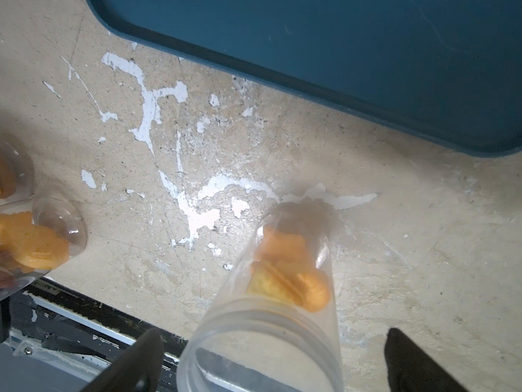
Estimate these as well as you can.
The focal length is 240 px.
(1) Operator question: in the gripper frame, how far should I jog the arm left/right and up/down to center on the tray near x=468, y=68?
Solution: 11.6 cm to the right, 9.1 cm up
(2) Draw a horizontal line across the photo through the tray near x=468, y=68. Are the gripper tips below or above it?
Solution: below
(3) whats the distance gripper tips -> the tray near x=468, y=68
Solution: 18.0 cm
